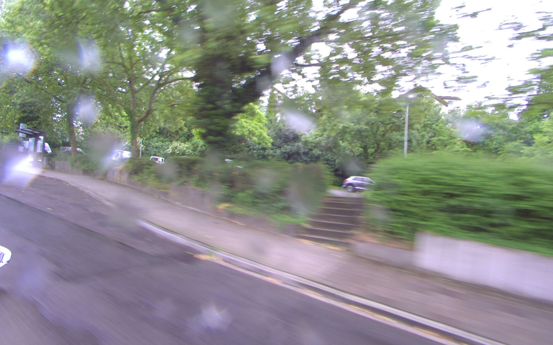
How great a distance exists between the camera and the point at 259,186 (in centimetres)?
788

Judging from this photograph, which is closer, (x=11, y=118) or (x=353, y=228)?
(x=353, y=228)

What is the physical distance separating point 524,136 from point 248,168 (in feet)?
158

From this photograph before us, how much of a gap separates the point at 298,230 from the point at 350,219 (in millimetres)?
1376

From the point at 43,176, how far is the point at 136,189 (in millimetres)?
8059

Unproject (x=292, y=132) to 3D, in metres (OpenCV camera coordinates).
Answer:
(2.57, -7.89, 49.36)

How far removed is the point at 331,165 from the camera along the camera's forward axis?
4729 cm

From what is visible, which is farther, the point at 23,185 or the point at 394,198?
the point at 23,185

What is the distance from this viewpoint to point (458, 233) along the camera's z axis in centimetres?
543

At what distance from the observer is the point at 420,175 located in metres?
5.89

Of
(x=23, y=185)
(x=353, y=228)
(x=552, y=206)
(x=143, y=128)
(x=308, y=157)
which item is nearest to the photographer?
(x=552, y=206)

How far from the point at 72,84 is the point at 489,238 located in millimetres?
23819

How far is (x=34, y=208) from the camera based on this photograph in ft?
24.8

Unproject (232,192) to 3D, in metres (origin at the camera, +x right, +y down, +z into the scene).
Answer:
(-1.43, 0.37, 9.10)

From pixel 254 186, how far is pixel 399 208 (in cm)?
388

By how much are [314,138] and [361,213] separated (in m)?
26.1

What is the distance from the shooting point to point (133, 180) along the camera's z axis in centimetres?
1433

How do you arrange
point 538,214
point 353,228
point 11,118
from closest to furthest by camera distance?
point 538,214, point 353,228, point 11,118

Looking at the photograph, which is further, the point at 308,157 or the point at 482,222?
the point at 308,157

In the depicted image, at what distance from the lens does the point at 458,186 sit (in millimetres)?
5494

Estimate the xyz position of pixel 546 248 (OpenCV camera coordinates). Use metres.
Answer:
(4.58, 1.12, 4.84)

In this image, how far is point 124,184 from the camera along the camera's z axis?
1528cm

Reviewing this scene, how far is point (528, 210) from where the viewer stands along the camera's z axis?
513 centimetres
